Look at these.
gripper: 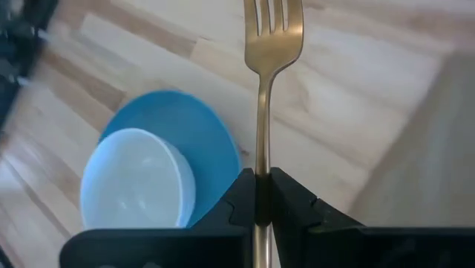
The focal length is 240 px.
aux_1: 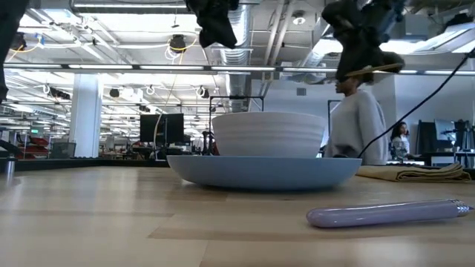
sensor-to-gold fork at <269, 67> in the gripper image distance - 11cm.
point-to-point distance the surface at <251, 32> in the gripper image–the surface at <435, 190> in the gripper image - 23cm.
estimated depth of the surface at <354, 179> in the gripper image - 26cm.
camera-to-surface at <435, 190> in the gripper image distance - 22cm.
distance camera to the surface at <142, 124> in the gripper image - 36cm.
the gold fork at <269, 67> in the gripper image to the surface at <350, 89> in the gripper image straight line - 20cm.
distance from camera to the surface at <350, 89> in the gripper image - 27cm.
